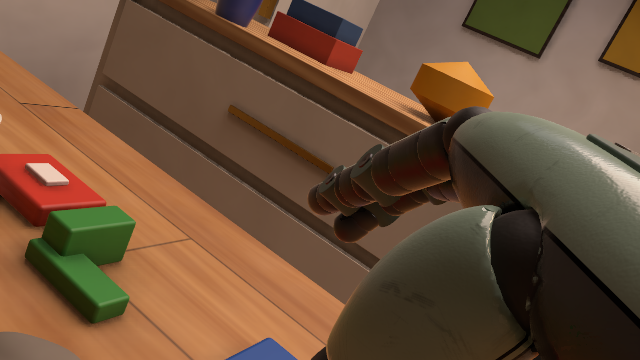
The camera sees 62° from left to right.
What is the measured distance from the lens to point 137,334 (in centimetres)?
39.2

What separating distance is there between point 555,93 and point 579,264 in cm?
383.5

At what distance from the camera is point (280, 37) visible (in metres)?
1.608

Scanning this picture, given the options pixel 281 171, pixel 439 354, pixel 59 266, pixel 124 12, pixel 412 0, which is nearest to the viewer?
pixel 439 354

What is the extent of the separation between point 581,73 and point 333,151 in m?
2.777

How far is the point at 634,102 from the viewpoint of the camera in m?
3.318

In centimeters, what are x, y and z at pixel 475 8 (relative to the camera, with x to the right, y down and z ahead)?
(108.9, -120.1, 373.1)

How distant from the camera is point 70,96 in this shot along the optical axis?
2432 millimetres

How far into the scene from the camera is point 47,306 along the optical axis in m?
0.378

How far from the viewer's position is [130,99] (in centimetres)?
167.7

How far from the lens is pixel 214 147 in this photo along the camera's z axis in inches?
58.97

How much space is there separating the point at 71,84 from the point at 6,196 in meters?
2.154

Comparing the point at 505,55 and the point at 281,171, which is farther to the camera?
the point at 505,55

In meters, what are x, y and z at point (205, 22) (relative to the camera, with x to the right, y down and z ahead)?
(-0.321, -0.442, 1.496)

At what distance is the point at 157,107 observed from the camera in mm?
1598

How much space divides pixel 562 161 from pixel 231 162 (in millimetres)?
1442

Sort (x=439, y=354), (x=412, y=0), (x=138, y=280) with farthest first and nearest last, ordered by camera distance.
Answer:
(x=412, y=0)
(x=138, y=280)
(x=439, y=354)

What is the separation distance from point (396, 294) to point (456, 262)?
10 millimetres

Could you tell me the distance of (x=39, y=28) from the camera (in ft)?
7.079

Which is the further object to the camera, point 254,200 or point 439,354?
point 254,200

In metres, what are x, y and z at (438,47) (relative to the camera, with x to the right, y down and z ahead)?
(0.867, -0.970, 3.900)

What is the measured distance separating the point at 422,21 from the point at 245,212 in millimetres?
2960
